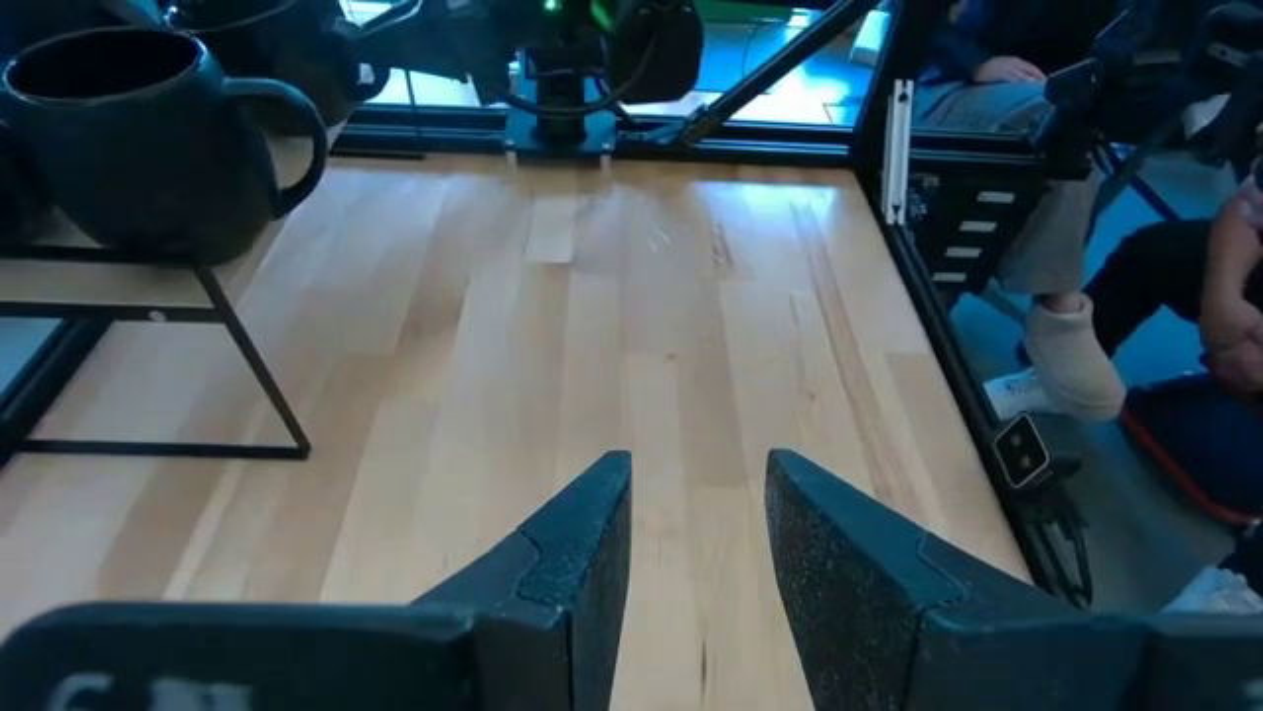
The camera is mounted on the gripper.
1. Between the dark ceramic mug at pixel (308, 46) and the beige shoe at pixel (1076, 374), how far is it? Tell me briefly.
Straight line: 133.2 cm.
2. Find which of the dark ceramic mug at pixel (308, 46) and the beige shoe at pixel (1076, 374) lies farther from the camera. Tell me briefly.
Probably the beige shoe.
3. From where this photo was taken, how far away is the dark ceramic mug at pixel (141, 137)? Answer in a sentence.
It's 30.2 cm away.
